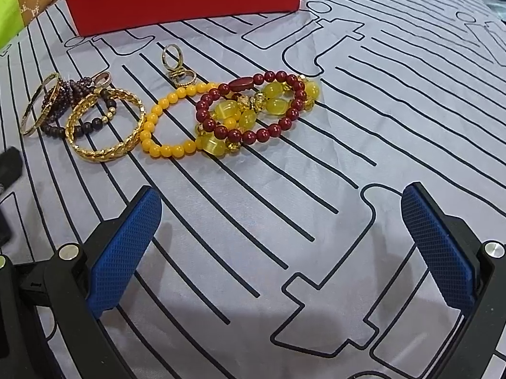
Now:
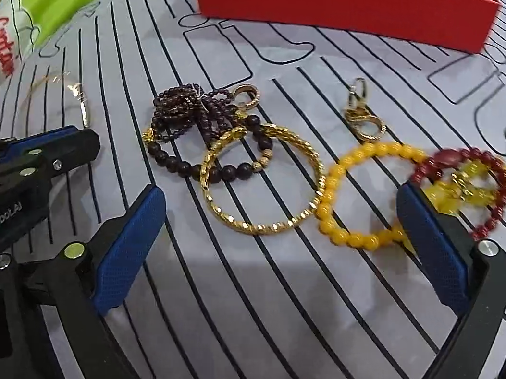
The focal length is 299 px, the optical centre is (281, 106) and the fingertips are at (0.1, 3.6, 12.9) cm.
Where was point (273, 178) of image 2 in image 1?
[116, 124]
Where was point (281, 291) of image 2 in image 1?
[116, 195]
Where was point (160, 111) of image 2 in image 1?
[47, 101]
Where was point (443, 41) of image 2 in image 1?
[262, 8]
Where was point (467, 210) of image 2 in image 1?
[266, 118]
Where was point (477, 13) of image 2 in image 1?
out of view
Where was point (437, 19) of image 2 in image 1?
out of view
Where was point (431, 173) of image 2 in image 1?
[222, 95]
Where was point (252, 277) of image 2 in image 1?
[99, 191]
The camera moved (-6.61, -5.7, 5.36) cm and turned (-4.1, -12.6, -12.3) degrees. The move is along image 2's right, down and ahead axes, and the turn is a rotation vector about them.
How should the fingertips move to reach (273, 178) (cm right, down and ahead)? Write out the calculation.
Match in image 1: (116, 124)
Lens distortion: large, but it mostly cancels out here
Without the rotation = (116, 124) rotated by (4.1, 12.6, 12.3) degrees = (195, 76)
Disparity in y = 76 − 178 = -102 px
Pixels from centre = 76 − 106 = -30 px
Depth = (focal length × move down − pixels from centre × move ahead) / disparity = (299 × (-5.7) − (-30) × 5.36) / (-102) = (-1704.3 − (-160.8)) / (-102) = -1543.5 / (-102) = 15.1 cm
Right of the camera = (x − centre x) × depth / focal length = (273 − 281) × 15.1 / 299 = -0.4 cm
Down from the camera = (y − centre y) × depth / focal length = (178 − 106) × 15.1 / 299 = 3.6 cm
From the fingertips = (right, down, depth) − fingertips = (-0.4, 3.6, 15.1) − (0.1, 3.6, 12.9) = (-0.5, 0.0, 2.2) cm
Between the fingers? no
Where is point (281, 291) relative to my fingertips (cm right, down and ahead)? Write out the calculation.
Match in image 1: (116, 195)
Lens distortion: too large to triangulate
Depth by eye ≈ 11.0 cm
Right of the camera ≈ 0.0 cm
Down from the camera ≈ 8.0 cm
From the fingertips = (right, down, depth) − fingertips = (0.0, 8.0, 11.0) − (0.1, 3.6, 12.9) = (-0.1, 4.4, -1.9) cm
Between the fingers? no
